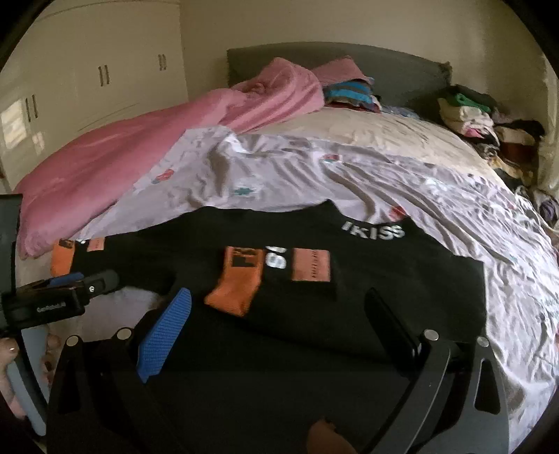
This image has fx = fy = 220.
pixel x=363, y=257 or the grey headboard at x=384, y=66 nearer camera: Pixel x=363, y=257
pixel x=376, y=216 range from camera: 0.326 m
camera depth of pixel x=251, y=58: 1.572 m
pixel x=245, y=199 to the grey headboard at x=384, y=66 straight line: 1.871 m
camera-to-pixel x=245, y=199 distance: 0.377 m
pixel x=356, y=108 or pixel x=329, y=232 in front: Pixel x=329, y=232
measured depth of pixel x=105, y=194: 0.412 m
